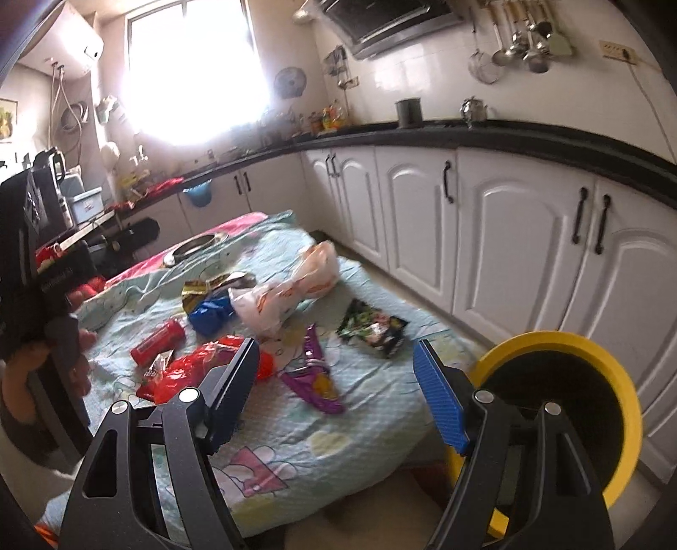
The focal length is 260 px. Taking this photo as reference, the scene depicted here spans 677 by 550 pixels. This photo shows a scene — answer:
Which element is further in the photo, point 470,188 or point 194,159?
point 194,159

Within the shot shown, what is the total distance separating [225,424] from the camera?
2.89 inches

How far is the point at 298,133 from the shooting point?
189.5cm

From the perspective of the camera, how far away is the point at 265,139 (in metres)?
1.825

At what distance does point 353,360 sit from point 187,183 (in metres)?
1.536

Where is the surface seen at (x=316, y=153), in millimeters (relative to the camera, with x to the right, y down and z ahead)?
(-116, -717, 1370)

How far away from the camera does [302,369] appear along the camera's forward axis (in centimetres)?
21.8

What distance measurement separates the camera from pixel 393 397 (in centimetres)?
20.6

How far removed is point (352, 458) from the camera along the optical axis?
169mm

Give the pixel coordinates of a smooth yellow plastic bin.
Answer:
(563,339)

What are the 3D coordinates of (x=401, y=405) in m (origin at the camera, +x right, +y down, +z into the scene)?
(0.056, 0.110, 0.199)

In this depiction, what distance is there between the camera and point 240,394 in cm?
9.0

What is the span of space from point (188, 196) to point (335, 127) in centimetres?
113.4

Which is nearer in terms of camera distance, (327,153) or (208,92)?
(327,153)

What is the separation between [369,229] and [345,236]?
0.978 feet

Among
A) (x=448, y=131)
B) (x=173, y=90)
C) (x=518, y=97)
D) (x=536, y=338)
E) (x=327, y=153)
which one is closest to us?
(x=536, y=338)

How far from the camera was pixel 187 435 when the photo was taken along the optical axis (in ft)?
0.180

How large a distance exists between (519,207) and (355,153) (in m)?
0.753
